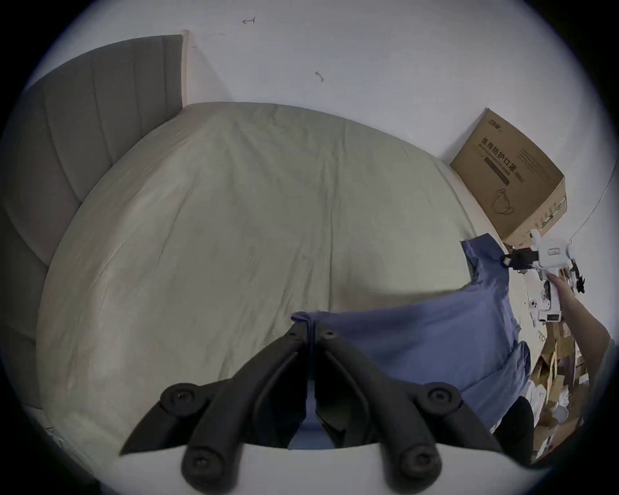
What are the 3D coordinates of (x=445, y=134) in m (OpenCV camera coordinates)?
(0.774, -0.649, 0.721)

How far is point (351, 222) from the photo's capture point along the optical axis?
0.303 metres

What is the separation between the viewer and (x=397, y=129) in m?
0.746

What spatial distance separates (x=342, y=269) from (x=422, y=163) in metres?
0.695

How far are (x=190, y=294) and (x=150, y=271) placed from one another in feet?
0.227

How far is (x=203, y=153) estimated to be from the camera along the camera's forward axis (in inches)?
12.80

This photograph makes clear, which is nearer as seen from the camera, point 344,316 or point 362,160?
point 344,316

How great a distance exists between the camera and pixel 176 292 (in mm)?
174

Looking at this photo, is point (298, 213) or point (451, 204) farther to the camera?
point (451, 204)

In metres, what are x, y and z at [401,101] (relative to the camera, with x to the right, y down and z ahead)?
(0.438, -0.699, 0.618)

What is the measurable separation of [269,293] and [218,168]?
266 mm

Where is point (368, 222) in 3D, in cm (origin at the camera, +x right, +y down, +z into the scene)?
(10.5, -4.7, 31.4)

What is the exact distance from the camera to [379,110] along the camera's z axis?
670mm

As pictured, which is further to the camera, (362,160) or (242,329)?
(362,160)

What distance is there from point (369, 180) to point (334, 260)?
254 millimetres

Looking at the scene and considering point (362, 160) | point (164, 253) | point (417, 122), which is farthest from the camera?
point (417, 122)

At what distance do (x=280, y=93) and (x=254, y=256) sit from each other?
0.788 metres

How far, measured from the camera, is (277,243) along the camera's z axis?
0.244m

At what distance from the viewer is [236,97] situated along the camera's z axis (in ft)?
1.943

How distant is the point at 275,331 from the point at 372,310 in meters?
0.126

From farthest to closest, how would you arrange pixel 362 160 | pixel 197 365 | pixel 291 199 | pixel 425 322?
pixel 362 160 > pixel 291 199 > pixel 425 322 > pixel 197 365

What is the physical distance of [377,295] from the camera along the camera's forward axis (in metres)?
0.238

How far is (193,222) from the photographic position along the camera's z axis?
0.230 m
